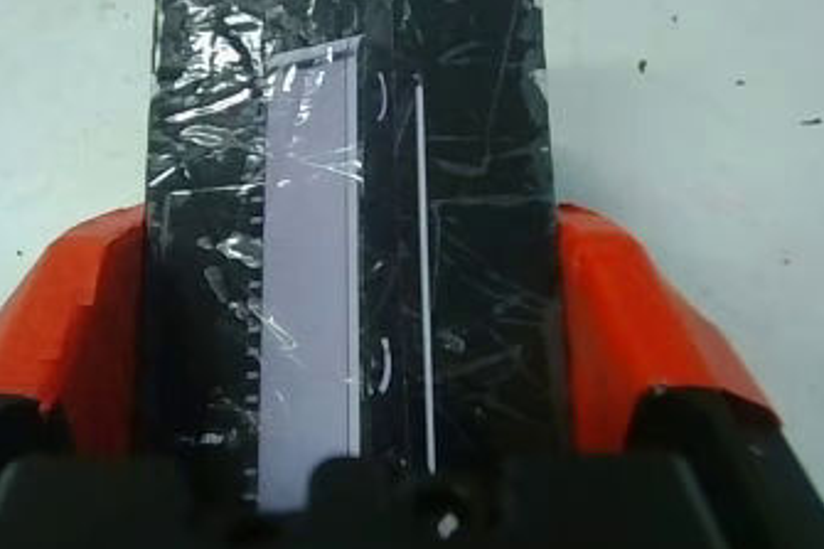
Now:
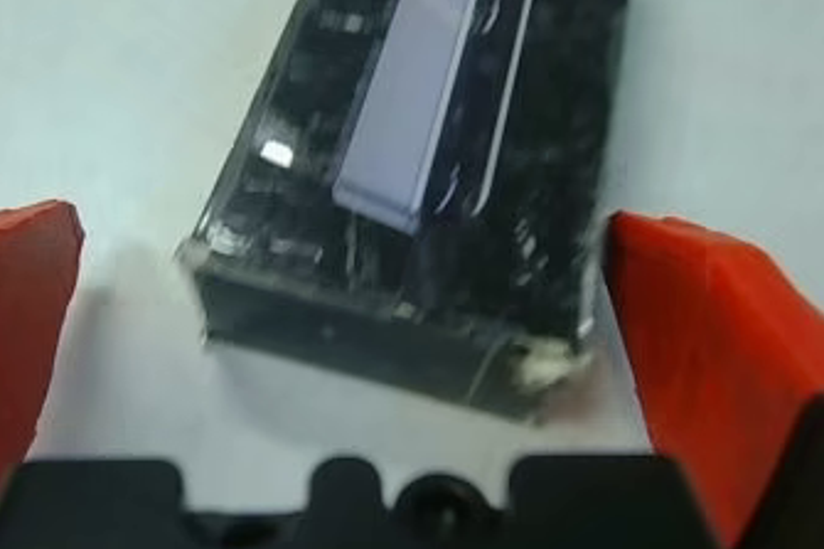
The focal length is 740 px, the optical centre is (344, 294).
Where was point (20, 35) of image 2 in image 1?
out of view
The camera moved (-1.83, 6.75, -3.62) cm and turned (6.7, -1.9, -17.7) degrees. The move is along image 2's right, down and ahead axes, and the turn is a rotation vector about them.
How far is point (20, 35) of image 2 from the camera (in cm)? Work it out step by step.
Match in image 1: out of view, so can't triangulate
Depth: about 15.6 cm
